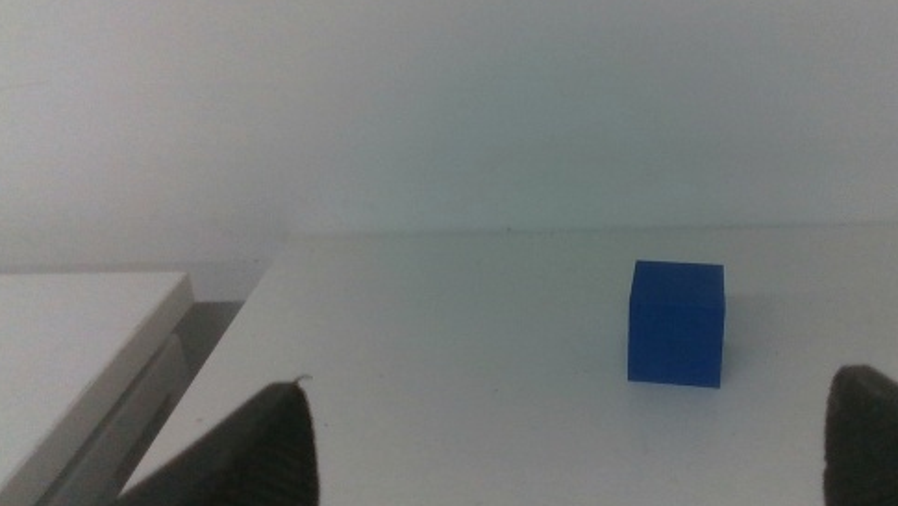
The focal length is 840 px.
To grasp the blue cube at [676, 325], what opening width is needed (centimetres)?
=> About 5 cm.
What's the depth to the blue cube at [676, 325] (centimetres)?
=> About 45 cm.
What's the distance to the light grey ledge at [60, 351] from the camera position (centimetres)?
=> About 52 cm.
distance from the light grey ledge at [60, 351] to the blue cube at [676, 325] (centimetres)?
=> About 37 cm.
